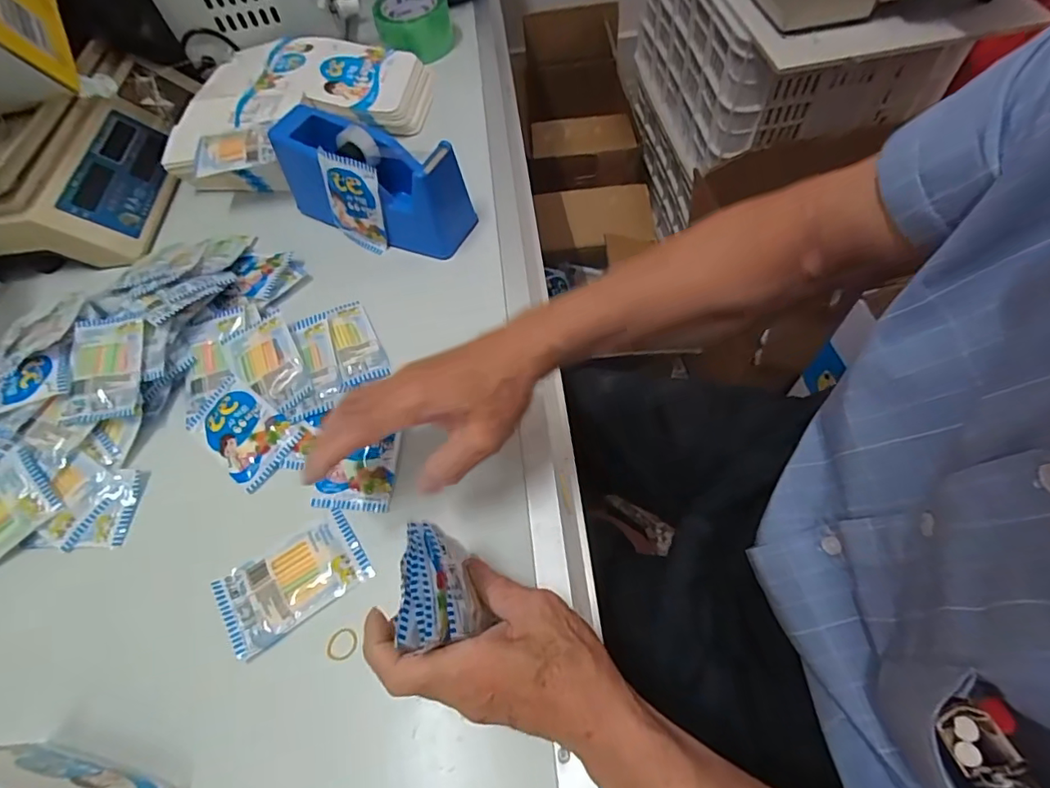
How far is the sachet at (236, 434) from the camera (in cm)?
44.3
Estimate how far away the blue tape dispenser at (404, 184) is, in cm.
52.5
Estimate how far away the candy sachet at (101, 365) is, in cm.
45.5
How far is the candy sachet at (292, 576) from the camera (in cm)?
37.7
